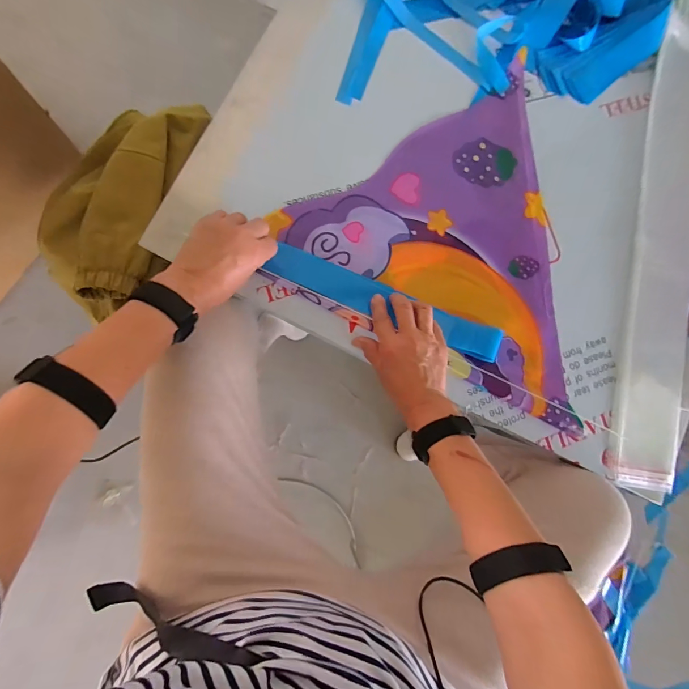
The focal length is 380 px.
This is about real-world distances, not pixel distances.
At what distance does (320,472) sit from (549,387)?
57.5 centimetres

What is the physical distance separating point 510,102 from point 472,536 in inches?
22.89

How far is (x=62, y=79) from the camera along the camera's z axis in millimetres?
825

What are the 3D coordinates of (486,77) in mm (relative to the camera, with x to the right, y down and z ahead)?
(206, -388, 555)

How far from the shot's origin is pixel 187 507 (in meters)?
0.398

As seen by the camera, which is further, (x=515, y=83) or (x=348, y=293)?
(x=515, y=83)

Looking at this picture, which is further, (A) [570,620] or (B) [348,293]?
(B) [348,293]

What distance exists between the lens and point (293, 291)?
1.611ft

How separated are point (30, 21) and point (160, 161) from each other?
2.250ft

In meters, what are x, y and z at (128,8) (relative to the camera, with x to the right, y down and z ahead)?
(-0.532, -0.830, 0.944)

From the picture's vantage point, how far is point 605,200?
57.7 cm

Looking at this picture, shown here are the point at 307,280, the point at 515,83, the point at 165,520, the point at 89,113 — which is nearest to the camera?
the point at 165,520

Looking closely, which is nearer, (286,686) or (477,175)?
(286,686)

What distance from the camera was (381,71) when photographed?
0.536 m

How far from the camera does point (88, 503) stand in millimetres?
789

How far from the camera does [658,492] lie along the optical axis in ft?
1.723

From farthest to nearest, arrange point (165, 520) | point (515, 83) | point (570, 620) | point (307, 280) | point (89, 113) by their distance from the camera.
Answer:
point (89, 113), point (515, 83), point (307, 280), point (165, 520), point (570, 620)

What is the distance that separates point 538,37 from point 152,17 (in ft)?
3.100

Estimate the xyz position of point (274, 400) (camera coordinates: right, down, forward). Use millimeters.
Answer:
(-168, 135, 918)

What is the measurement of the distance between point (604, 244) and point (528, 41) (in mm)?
319

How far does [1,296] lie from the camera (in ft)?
2.740

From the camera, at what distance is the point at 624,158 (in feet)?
1.892

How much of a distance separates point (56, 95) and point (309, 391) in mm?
837
